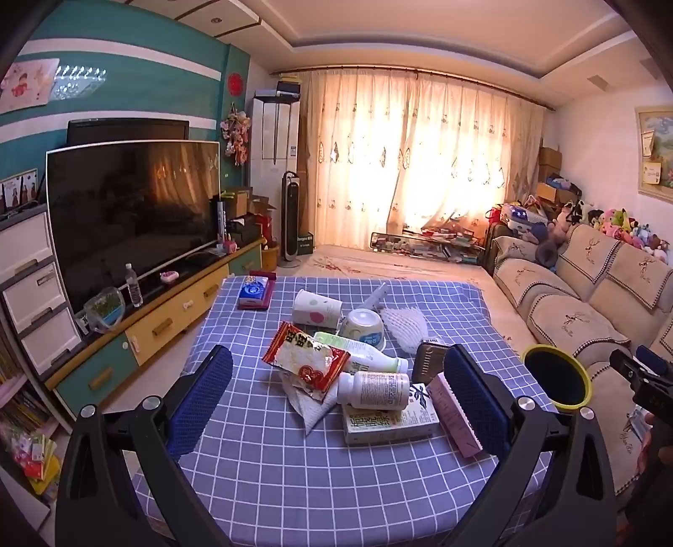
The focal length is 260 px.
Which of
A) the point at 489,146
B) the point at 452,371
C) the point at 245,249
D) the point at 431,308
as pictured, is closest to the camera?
the point at 452,371

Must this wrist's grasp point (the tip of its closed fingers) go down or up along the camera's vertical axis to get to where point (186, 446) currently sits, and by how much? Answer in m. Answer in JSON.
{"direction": "down", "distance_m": 0.020}

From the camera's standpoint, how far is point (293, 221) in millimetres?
2586

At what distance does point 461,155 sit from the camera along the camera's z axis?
244.4 centimetres

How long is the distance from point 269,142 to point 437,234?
80.67 inches

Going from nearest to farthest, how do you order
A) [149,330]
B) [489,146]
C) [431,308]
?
[431,308]
[149,330]
[489,146]

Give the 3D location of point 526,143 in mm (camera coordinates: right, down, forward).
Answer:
(2272, -1581, 2114)

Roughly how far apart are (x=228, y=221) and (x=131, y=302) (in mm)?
1132

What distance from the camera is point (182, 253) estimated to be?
5.481 ft

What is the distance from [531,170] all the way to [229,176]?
3392mm

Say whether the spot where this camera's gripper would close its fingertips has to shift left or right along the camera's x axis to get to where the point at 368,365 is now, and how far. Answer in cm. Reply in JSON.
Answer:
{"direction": "right", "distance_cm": 4.9}

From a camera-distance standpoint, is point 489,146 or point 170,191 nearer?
point 170,191

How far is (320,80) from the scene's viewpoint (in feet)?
7.930

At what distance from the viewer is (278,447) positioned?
0.259m

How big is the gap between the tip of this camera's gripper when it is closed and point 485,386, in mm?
79

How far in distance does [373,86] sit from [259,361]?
307.0cm

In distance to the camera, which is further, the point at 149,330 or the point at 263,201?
the point at 263,201

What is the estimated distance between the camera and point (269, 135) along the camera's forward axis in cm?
230.3

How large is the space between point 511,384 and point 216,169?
7.385 feet

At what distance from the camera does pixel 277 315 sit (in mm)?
527

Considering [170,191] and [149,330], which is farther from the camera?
[170,191]

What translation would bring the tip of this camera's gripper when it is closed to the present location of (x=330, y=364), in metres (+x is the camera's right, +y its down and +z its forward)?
(-0.005, 0.082, 0.206)

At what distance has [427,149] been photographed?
2.524m

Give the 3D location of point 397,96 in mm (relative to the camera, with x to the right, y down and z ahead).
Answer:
(712, -2032, 2335)

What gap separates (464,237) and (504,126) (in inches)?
58.80

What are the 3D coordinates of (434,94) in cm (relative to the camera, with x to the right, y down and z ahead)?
(112.9, -206.0, 221.6)

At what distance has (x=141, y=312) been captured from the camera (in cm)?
107.2
